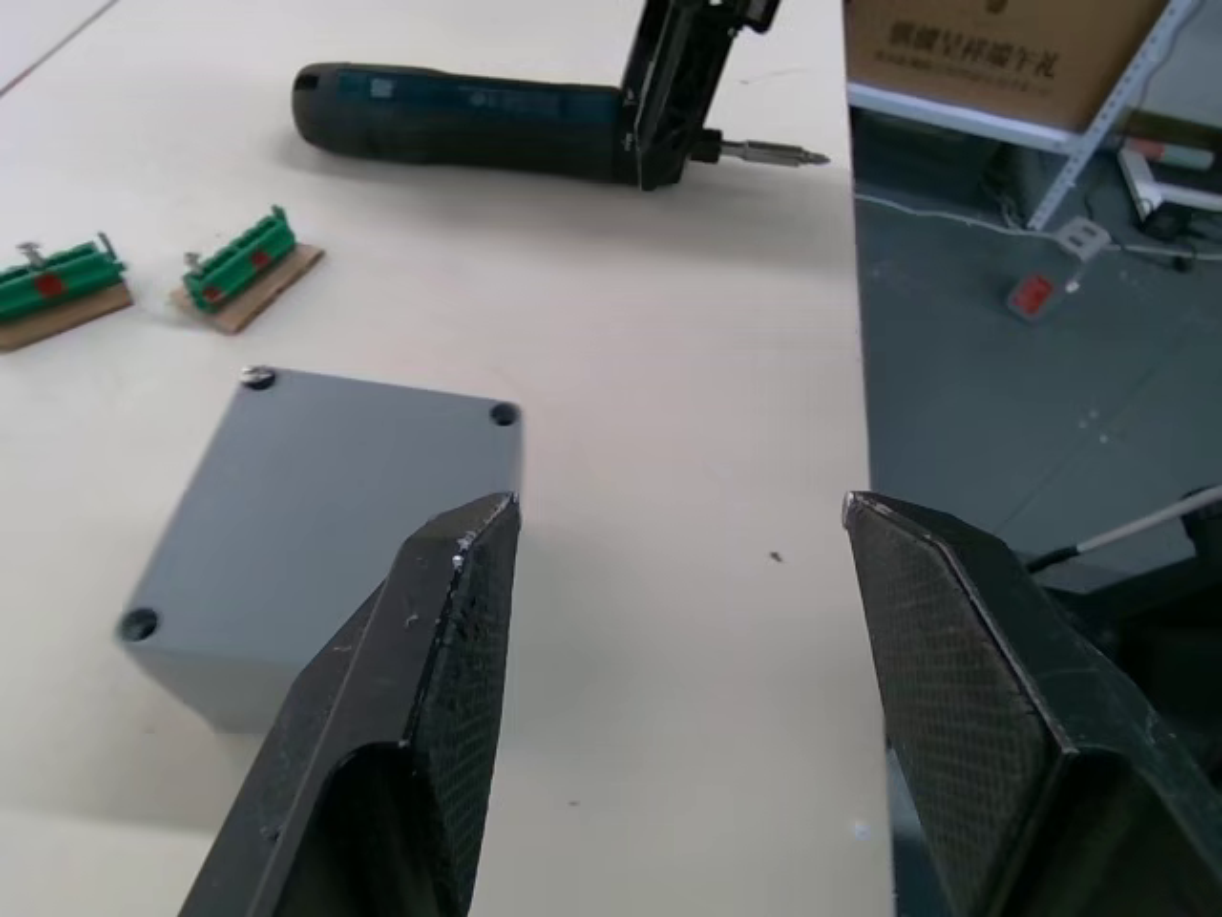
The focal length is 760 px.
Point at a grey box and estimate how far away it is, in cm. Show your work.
Location: (325, 469)
Endpoints: (142, 663), (426, 391)
Size in pixels = sqrt((426 - 142)**2 + (663 - 391)**2) = 393 px
Real size ~ 8.6 cm
Depth = focal length * real size / size in pixels = 760 * 8.6 / 393 = 16.6 cm
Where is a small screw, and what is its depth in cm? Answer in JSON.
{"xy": [256, 377], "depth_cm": 18.8}
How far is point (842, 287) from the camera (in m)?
0.329
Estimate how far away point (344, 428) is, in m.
0.183
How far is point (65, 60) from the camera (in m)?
0.358
